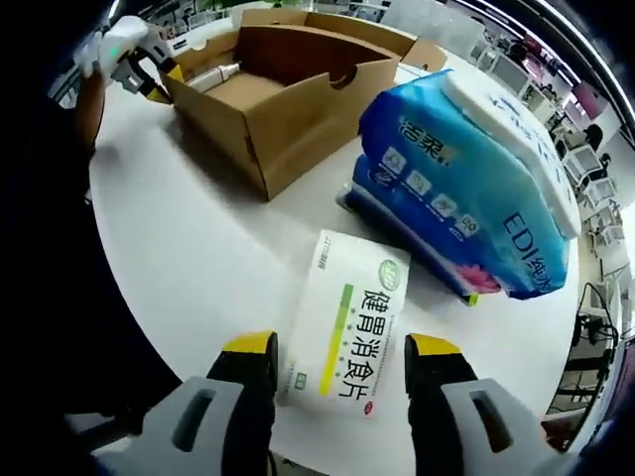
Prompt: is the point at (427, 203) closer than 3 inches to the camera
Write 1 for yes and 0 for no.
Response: 0

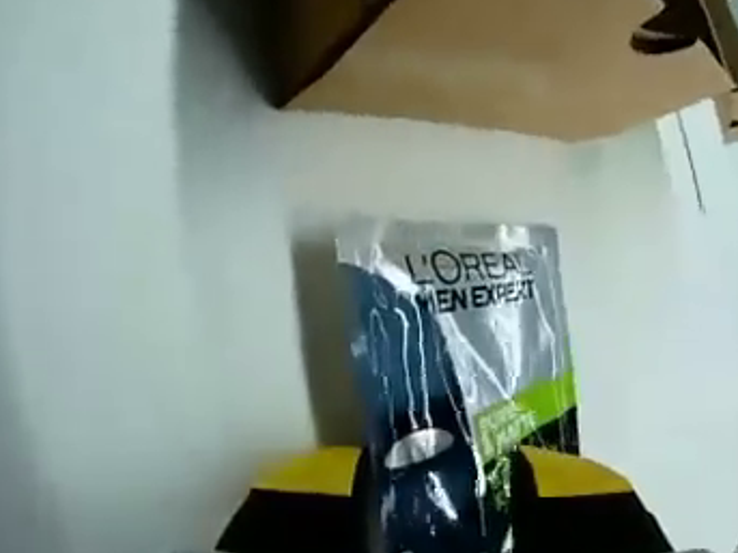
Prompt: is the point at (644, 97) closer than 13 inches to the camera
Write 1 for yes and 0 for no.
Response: 1

